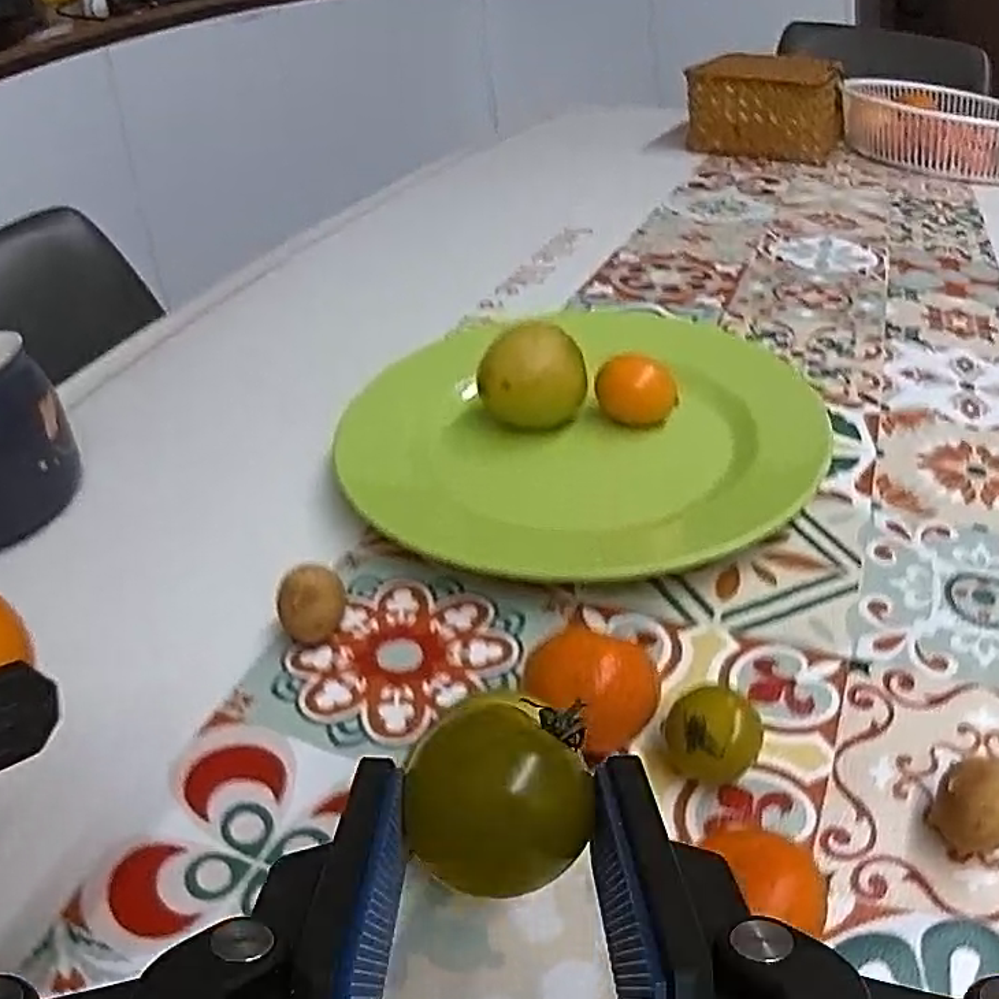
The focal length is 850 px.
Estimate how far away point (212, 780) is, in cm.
25.7
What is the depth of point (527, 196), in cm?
73.4
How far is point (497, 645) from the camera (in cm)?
29.3
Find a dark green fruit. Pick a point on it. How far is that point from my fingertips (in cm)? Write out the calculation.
Where the fingertips would meet: pixel (505, 788), depth: about 12.9 cm
Dark green fruit: pixel (497, 801), depth: about 11.1 cm
Forward = object depth - fingertip depth = 11.1 - 12.9 = -1.8 cm
Right of the fingertips: about -0.1 cm
Down from the fingertips: about -0.3 cm
Distance = sqrt(forward^2 + right^2 + down^2) = sqrt((-1.8)^2 + (-0.1)^2 + (-0.3)^2) = 1.8 cm
